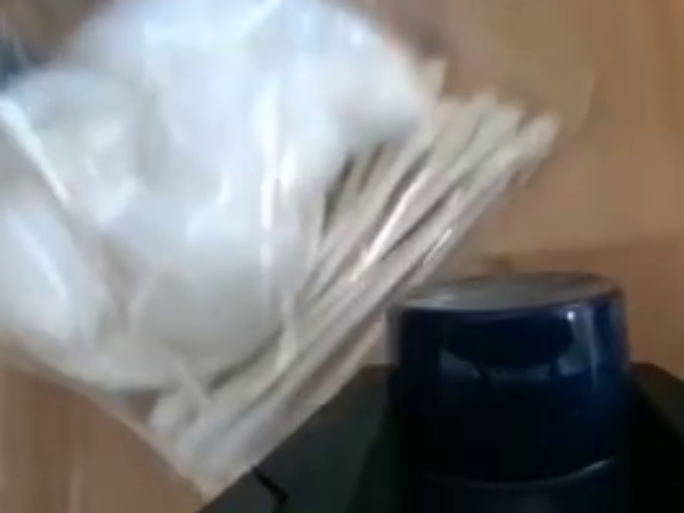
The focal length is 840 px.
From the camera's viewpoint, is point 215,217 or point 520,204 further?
point 520,204

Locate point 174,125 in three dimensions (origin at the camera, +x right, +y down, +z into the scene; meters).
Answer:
(-0.025, -0.020, 0.128)

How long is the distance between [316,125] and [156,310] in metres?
0.037

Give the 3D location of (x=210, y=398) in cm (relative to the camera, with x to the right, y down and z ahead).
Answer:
(-1.8, 2.0, 12.3)

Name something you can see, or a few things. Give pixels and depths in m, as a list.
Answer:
- dark blue tube (507, 406): 0.084 m

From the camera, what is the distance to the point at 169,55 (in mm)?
132

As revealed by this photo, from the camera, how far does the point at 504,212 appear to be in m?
0.149

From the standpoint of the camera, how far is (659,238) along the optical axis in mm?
146

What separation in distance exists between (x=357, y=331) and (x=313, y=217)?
0.019 metres

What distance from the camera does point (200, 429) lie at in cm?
12.2

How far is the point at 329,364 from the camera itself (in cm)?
13.1

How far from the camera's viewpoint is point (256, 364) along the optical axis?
12.5cm

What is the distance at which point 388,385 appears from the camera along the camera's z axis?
98 millimetres

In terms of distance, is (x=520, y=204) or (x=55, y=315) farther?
(x=520, y=204)

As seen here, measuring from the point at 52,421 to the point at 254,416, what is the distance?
45mm

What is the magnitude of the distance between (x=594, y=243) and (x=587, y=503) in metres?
0.071

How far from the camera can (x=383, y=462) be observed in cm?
8.4

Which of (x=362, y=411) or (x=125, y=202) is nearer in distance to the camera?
(x=362, y=411)
